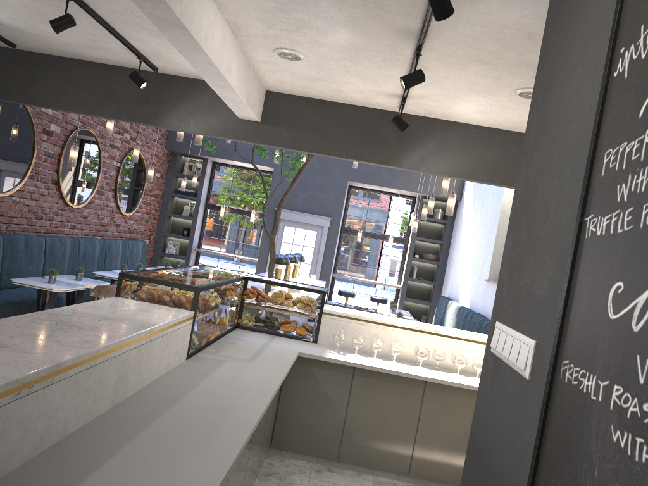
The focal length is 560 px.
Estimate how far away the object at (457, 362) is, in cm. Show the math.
Edge pixels: (458, 353), (458, 374)
Actual size ≈ 16.8 cm
Apparent size = 374 − 353 = 21 px
Depth = focal length × actual size / apparent size = 560 × 16.8 / 21 = 448.0 cm
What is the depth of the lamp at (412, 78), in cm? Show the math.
Edge pixels: (400, 84), (424, 73)
Actual size ≈ 15.9 cm
Apparent size = √((424 − 400)² + (84 − 73)²) = 26 px
Depth = focal length × actual size / apparent size = 560 × 15.9 / 26 = 342.5 cm
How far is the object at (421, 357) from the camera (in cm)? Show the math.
Edge pixels: (421, 346), (421, 367)
Actual size ≈ 17.1 cm
Apparent size = 367 − 346 = 21 px
Depth = focal length × actual size / apparent size = 560 × 17.1 / 21 = 456.0 cm
